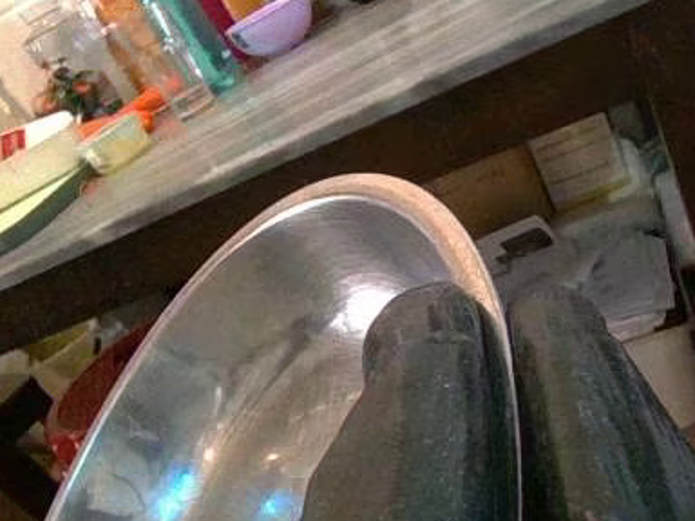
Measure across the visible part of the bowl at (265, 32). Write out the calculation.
True size: about 11.8 cm
Endpoints: (237, 47), (310, 11)
Apparent size = sqrt((310 - 237)^2 + (47 - 11)^2) = 81 px
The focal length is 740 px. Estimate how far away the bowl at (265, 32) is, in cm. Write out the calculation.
Distance = focal length * true size / apparent size = 740 * 11.8 / 81 = 107.8 cm
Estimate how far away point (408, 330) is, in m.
0.087
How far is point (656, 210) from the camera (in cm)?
111.7
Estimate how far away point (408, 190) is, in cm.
13.2
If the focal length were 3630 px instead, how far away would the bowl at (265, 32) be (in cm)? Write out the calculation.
Distance = focal length * true size / apparent size = 3630 * 11.8 / 81 = 528.8 cm
